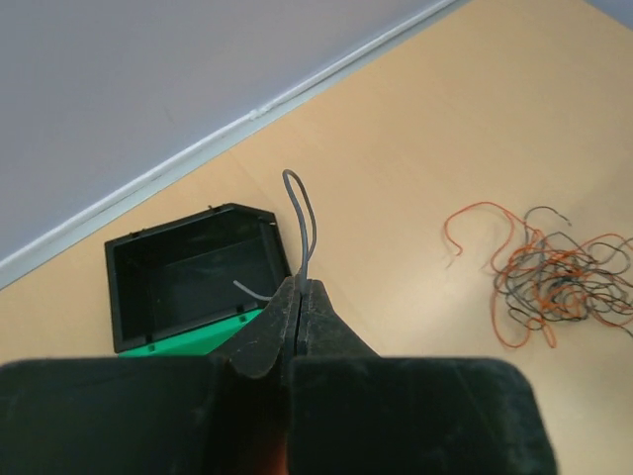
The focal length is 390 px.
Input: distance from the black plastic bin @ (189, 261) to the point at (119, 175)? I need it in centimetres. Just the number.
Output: 15.6
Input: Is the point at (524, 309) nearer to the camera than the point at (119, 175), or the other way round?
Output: point at (524, 309)
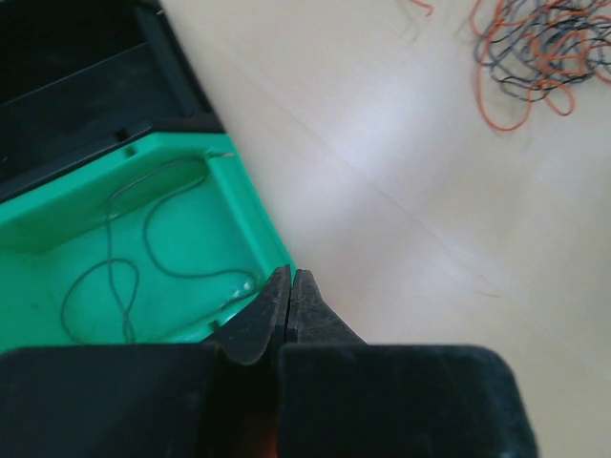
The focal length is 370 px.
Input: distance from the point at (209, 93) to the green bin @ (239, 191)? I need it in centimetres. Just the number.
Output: 10.2
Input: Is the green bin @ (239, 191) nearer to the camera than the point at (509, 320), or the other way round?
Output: green bin @ (239, 191)
